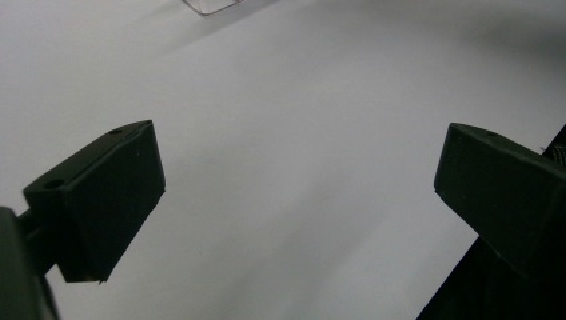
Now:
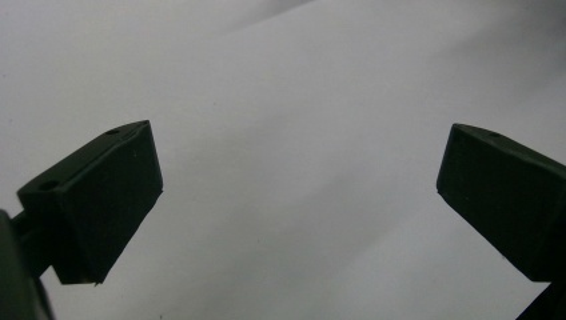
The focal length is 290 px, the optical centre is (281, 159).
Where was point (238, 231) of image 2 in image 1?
[182, 244]
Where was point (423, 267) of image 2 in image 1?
[358, 252]
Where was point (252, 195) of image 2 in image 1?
[195, 207]
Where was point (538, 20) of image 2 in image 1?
[447, 20]
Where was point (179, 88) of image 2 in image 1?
[118, 113]
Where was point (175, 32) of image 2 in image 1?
[111, 59]
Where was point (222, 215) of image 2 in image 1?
[166, 231]
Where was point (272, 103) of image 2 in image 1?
[211, 118]
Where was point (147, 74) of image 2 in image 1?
[84, 102]
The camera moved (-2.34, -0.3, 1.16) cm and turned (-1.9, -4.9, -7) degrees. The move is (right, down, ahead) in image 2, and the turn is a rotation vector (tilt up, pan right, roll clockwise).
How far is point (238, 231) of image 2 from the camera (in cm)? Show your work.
Match in image 1: (182, 244)
Lens distortion: small
Without the rotation = (182, 244) rotated by (1.9, 4.9, 7) degrees = (201, 221)
Parallax in x = 201 - 238 = -37 px
Pixels from centre = 201 - 281 = -80 px
Depth = (focal length * move right - pixels from centre * move ahead) / parallax = (290 * (-2.34) - (-80) * 1.16) / (-37) = (-678.6 - (-92.8)) / (-37) = -585.8 / (-37) = 15.8 cm
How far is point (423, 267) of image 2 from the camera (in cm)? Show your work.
Match in image 1: (358, 252)
Lens distortion: small
Without the rotation = (358, 252) rotated by (1.9, 4.9, 7) degrees = (373, 254)
Parallax in x = 373 - 423 = -50 px
Pixels from centre = 373 - 281 = 92 px
Depth = (focal length * move right - pixels from centre * move ahead) / parallax = (290 * (-2.34) - 92 * 1.16) / (-50) = (-678.6 - 106.72) / (-50) = -785.32 / (-50) = 15.7 cm
